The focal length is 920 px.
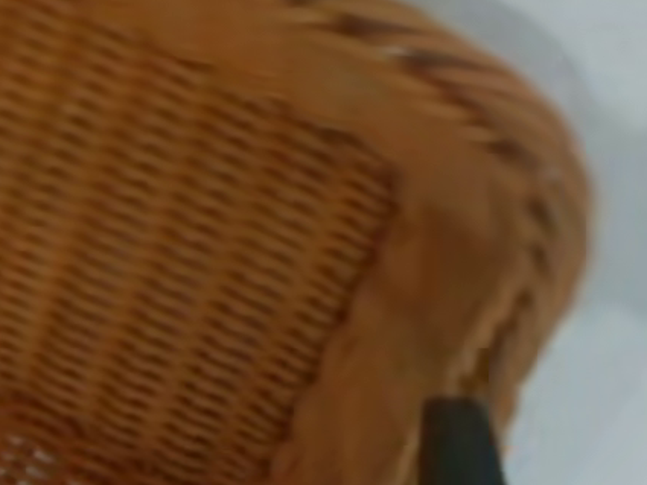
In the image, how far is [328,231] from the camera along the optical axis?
0.26m

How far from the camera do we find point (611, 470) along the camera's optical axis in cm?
27.3

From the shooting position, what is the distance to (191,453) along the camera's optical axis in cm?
28.8

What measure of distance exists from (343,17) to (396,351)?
0.09m

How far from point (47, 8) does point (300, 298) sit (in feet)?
0.36

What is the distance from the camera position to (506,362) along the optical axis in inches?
7.09

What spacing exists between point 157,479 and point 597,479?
132 mm

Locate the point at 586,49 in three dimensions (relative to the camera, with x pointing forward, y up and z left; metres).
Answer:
(0.251, 0.052, -0.070)

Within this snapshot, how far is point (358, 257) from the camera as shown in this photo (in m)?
0.26

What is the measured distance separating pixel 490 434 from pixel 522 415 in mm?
170

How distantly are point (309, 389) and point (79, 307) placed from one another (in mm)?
75

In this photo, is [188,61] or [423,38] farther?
[188,61]

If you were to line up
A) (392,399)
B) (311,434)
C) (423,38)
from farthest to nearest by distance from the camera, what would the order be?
1. (311,434)
2. (392,399)
3. (423,38)

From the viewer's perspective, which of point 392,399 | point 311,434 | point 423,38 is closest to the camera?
point 423,38

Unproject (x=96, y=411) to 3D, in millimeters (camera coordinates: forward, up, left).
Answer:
(291, -53, 72)

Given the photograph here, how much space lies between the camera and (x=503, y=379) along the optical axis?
180 mm

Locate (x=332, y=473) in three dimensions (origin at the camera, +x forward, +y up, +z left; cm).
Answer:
(22.3, -5.6, -0.2)

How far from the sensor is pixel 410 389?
0.666ft

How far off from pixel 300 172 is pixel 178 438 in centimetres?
9.2

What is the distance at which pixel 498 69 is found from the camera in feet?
0.57

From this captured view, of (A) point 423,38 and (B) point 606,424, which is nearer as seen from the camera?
(A) point 423,38

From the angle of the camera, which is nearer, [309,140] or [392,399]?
[392,399]

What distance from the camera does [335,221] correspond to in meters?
0.26
